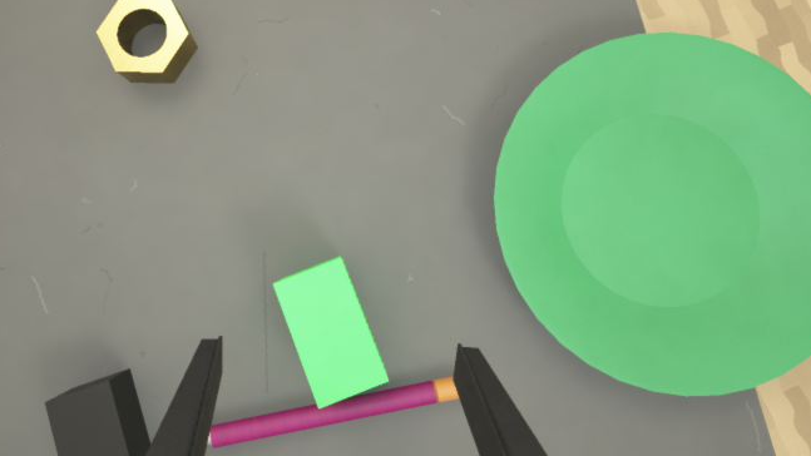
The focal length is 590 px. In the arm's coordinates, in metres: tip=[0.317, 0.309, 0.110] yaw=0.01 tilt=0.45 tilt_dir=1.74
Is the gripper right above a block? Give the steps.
Block: at (330, 332)
Spot straight below the gripper: (341, 303)
Error right in the image: about -0.004 m
Error up in the image: about -0.012 m
Image right, in the arm's axes = (cos(yaw), sin(yaw)) = (cos(0.01), sin(0.01)) = (1.000, 0.010)
Image up, in the arm's axes = (-sin(yaw), cos(yaw)) = (-0.010, 1.000)
Move = error right * image right + error up * image up = -0.004 * (1.000, 0.010) + (-0.012) * (-0.010, 1.000) = (-0.004, -0.012) m
Target = tip + move = (0.317, 0.309) + (-0.004, -0.012) = (0.313, 0.297) m
Distance to move = sqrt((-0.004)^2 + (-0.012)^2) = 0.013 m
Lined up (within 0.02 m)? 0.013 < 0.02, so yes
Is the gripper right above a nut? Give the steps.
Nut: at (132, 23)
Spot straight below the gripper: (341, 303)
Error right in the image: about -0.108 m
Error up in the image: about 0.128 m
Image right, in the arm's axes = (cos(yaw), sin(yaw)) = (cos(0.01), sin(0.01)) = (1.000, 0.010)
Image up, in the arm's axes = (-sin(yaw), cos(yaw)) = (-0.010, 1.000)
Move = error right * image right + error up * image up = -0.108 * (1.000, 0.010) + 0.128 * (-0.010, 1.000) = (-0.109, 0.127) m
Target = tip + move = (0.317, 0.309) + (-0.109, 0.127) = (0.208, 0.436) m
Distance to move = sqrt((-0.109)^2 + 0.127^2) = 0.167 m
Lined up (within 0.02 m)? 0.167 >= 0.02, so no
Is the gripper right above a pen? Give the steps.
Pen: at (332, 412)
Spot straight below the gripper: (341, 303)
Error right in the image: about -0.003 m
Error up in the image: about -0.051 m
Image right, in the arm's axes = (cos(yaw), sin(yaw)) = (cos(0.01), sin(0.01)) = (1.000, 0.010)
Image up, in the arm's axes = (-sin(yaw), cos(yaw)) = (-0.010, 1.000)
Move = error right * image right + error up * image up = -0.003 * (1.000, 0.010) + (-0.051) * (-0.010, 1.000) = (-0.002, -0.051) m
Target = tip + move = (0.317, 0.309) + (-0.002, -0.051) = (0.315, 0.258) m
Distance to move = sqrt((-0.002)^2 + (-0.051)^2) = 0.051 m
Lined up (within 0.02 m)? 0.051 >= 0.02, so no
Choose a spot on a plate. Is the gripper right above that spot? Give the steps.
Plate: at (677, 213)
Spot straight below the gripper: (341, 303)
Error right in the image: about 0.154 m
Error up in the image: about 0.042 m
Image right, in the arm's axes = (cos(yaw), sin(yaw)) = (cos(0.01), sin(0.01)) = (1.000, 0.010)
Image up, in the arm's axes = (-sin(yaw), cos(yaw)) = (-0.010, 1.000)
Move = error right * image right + error up * image up = 0.154 * (1.000, 0.010) + 0.042 * (-0.010, 1.000) = (0.154, 0.044) m
Target = tip + move = (0.317, 0.309) + (0.154, 0.044) = (0.471, 0.353) m
Distance to move = sqrt(0.154^2 + 0.044^2) = 0.160 m
Lined up (within 0.02 m)? 0.160 >= 0.02, so no
